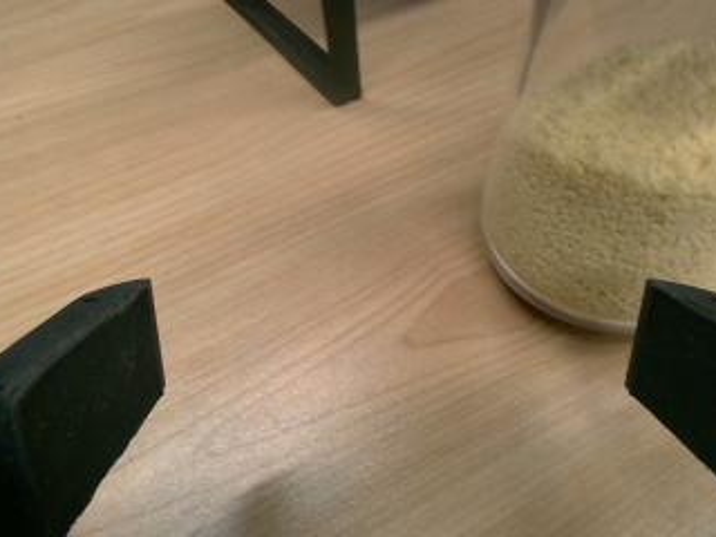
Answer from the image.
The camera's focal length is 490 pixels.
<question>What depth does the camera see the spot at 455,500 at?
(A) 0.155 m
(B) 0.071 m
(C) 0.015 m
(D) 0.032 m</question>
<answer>A</answer>
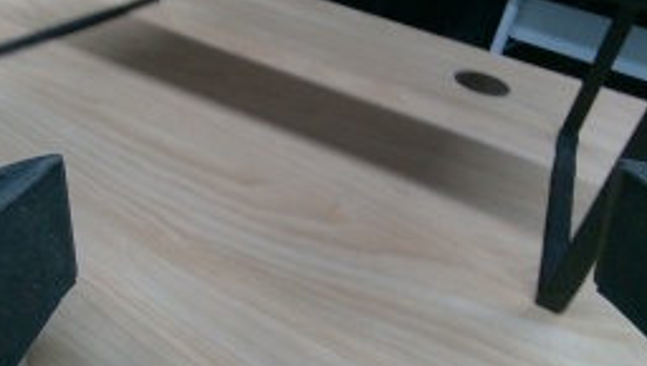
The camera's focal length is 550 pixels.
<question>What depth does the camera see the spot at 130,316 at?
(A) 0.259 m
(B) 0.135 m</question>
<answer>A</answer>
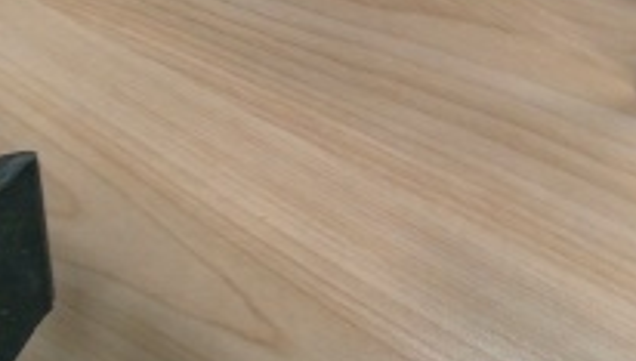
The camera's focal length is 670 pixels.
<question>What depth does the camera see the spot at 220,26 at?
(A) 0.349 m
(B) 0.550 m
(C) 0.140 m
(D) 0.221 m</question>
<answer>D</answer>
